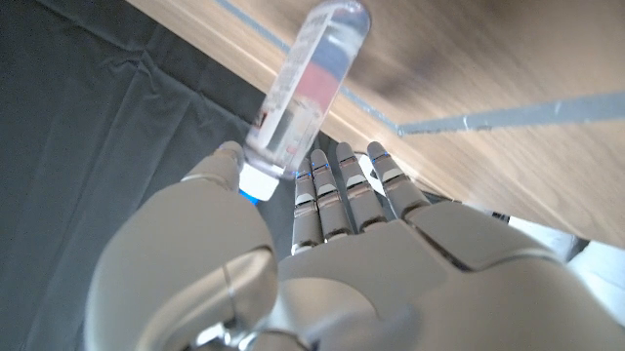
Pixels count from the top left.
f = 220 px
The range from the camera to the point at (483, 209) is 34.1 cm.
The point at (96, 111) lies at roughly 42.8 cm from the camera.
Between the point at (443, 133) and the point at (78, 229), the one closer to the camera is the point at (443, 133).
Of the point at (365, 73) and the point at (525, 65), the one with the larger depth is the point at (365, 73).
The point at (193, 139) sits 46.0 cm from the camera.
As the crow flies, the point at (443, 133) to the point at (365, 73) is 8.7 cm.
